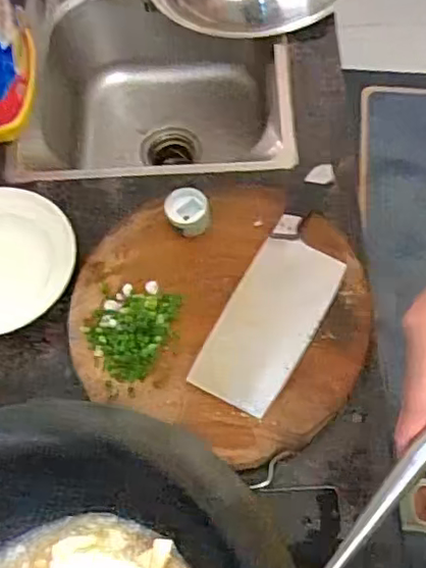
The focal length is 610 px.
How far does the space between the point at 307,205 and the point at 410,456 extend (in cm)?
49.7

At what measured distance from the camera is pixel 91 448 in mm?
586

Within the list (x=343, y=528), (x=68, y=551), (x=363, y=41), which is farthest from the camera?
(x=363, y=41)

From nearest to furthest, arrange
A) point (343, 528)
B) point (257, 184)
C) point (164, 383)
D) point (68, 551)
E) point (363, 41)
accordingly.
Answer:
point (68, 551), point (343, 528), point (164, 383), point (257, 184), point (363, 41)

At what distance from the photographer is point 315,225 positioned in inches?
30.21

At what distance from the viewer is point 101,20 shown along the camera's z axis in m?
1.099

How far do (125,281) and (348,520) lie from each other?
368 mm

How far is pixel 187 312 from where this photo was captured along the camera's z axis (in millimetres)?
724

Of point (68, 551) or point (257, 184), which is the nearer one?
point (68, 551)

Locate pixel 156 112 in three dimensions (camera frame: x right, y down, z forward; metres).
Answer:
(-0.098, -0.308, 1.180)

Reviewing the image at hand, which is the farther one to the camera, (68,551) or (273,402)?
(273,402)

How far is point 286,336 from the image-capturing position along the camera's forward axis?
26.76 inches

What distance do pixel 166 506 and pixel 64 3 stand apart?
84.9 cm

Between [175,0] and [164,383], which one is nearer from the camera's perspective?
[164,383]

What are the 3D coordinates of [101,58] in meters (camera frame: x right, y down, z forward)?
(-0.190, -0.388, 1.147)

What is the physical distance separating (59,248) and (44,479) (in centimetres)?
29.3

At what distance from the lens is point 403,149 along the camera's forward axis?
1773 mm

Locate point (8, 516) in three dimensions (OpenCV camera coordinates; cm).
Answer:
(-18.4, 21.3, 55.8)

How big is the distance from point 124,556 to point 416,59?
1867mm

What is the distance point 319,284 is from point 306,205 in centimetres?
14.1

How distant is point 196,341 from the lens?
2.302ft

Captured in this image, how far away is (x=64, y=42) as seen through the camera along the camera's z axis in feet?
3.583

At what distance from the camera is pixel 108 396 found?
0.677 meters
